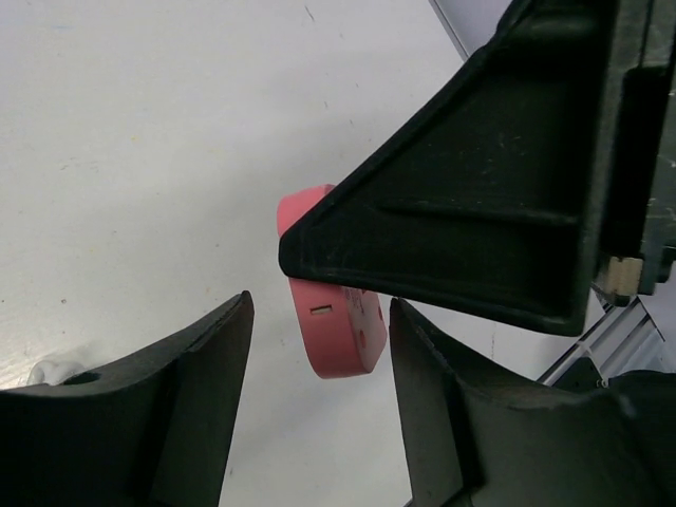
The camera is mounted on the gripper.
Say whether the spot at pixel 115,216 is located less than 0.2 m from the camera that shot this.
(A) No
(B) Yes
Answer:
A
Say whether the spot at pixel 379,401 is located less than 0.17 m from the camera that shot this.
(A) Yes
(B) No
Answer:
B
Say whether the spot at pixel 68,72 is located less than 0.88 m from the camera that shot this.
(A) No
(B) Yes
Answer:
B
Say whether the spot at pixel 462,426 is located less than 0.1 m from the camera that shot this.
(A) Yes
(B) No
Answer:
A
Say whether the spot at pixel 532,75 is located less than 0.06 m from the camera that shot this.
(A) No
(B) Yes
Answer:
A
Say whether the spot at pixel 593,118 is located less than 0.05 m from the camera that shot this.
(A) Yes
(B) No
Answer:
B
